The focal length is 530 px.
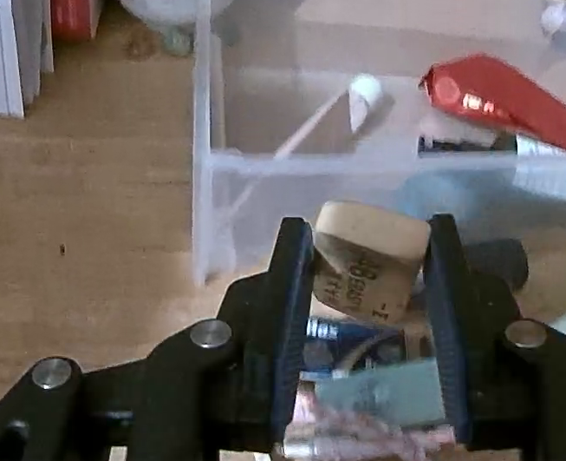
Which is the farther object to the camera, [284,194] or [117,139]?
[117,139]

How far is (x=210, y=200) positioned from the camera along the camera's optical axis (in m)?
0.186

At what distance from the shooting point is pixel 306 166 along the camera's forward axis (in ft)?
0.586

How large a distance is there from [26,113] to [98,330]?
139mm

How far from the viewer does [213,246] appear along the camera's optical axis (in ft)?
0.700

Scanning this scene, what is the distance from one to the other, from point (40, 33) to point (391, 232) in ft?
0.826

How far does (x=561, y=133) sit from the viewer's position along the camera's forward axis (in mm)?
265

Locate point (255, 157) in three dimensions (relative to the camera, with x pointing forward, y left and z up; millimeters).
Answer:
(175, 9, 24)

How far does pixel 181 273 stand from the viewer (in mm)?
233

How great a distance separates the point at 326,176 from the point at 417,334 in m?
0.090

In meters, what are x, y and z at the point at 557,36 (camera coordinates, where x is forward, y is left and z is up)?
(0.327, -0.197, 0.133)

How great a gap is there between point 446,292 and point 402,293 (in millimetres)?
28

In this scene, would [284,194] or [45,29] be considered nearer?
[284,194]

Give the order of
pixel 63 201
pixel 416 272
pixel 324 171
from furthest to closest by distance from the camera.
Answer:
1. pixel 63 201
2. pixel 324 171
3. pixel 416 272

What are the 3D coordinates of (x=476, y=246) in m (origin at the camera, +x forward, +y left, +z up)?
(0.231, -0.087, -0.009)

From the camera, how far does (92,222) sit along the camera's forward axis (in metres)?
0.240

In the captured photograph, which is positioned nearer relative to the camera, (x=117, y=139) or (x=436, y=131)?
(x=117, y=139)

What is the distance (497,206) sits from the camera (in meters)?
0.220

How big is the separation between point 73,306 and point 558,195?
0.720 ft

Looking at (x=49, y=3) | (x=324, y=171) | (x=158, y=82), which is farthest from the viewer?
(x=158, y=82)

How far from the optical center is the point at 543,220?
0.785 ft

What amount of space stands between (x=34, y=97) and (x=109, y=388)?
0.824ft

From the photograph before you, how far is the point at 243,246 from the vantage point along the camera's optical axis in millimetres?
217
